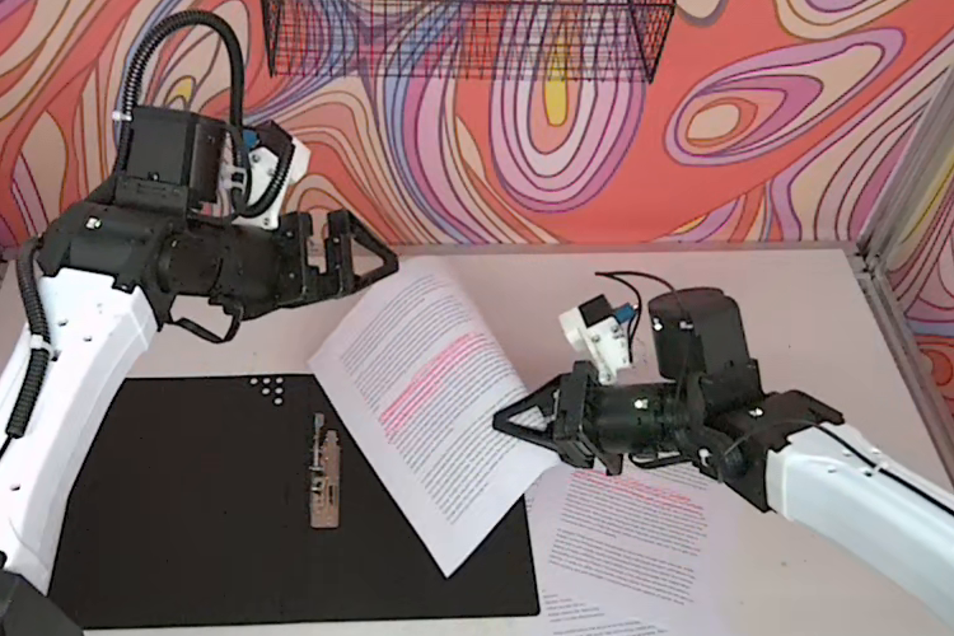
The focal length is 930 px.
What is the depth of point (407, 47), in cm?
107.3
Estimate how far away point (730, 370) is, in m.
0.687
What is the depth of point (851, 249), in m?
1.275
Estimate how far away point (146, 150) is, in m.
0.618
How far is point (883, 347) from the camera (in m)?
1.149
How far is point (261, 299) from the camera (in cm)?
71.8
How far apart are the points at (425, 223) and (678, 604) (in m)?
0.589
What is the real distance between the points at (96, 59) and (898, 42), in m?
0.916
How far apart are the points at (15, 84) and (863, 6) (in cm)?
95.8
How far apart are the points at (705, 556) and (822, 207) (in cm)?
56.7
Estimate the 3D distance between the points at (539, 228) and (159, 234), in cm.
78.1
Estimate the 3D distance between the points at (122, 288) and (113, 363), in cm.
4.4
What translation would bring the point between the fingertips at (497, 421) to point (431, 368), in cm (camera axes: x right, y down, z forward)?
-5.7, -4.6, 5.9
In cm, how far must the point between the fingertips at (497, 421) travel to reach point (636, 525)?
24.8
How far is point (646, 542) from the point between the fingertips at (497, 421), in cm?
25.6
